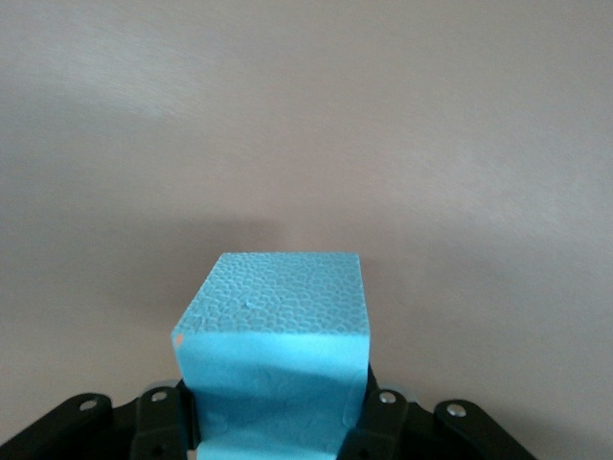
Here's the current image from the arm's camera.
### whats closer to the camera the light blue block at (272, 360) or point (172, 215)
the light blue block at (272, 360)

### Is it point (191, 327) or point (465, 175) that's farther from the camera?
point (465, 175)

### Find the depth of point (371, 388). [cm]
about 12.3 cm

### How far does point (407, 257) sit from the light blue block at (272, 360), in cm?
about 15.3 cm

### How far away does point (407, 257) sit from the point where this was shot, in cm?
about 24.1 cm

### Measure the straight-line distance from point (191, 327) to point (465, 175). [cm]
about 19.1 cm

